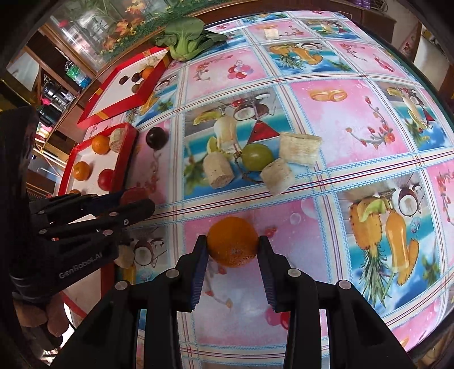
1. To pick up the orange, how wide is it across in cm?
3.4 centimetres
2. What's the distance from my viewpoint to the orange in cm?
10.3 centimetres
